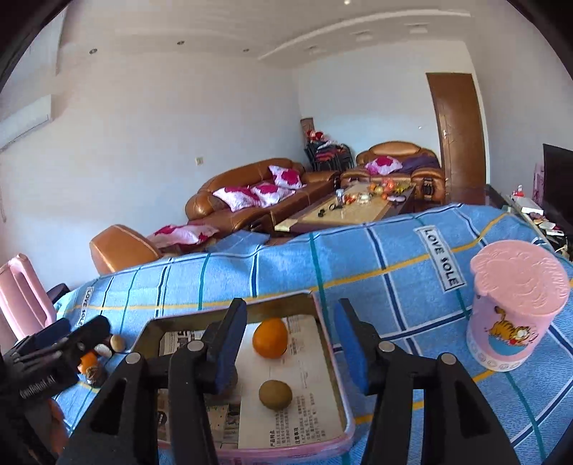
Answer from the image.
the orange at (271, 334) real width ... 3.3 cm
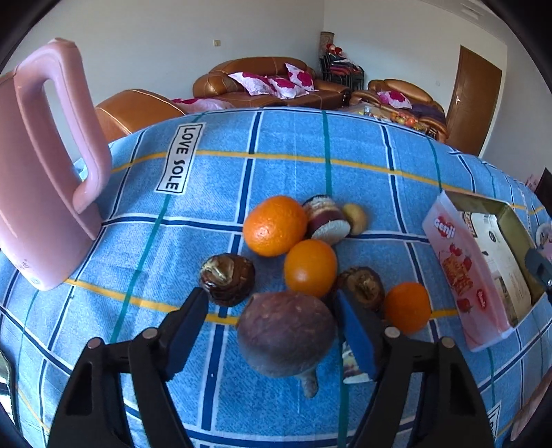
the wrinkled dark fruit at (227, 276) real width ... 3.5 cm
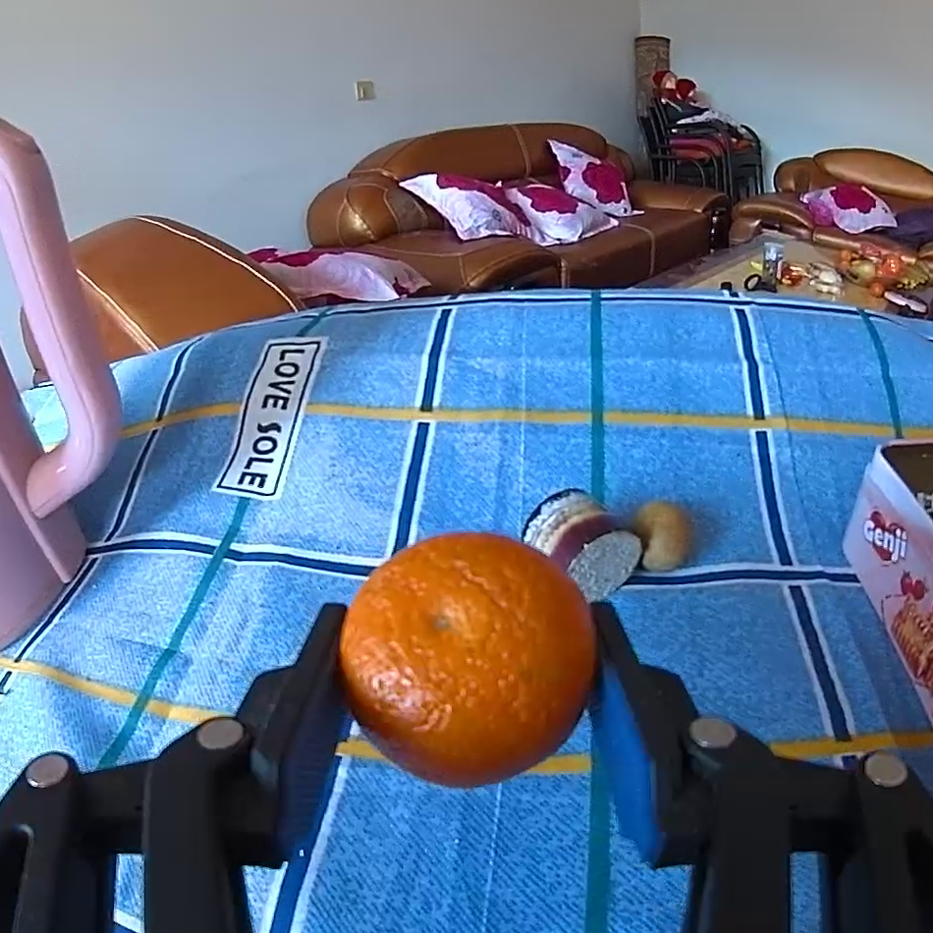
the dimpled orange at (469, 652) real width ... 4.3 cm
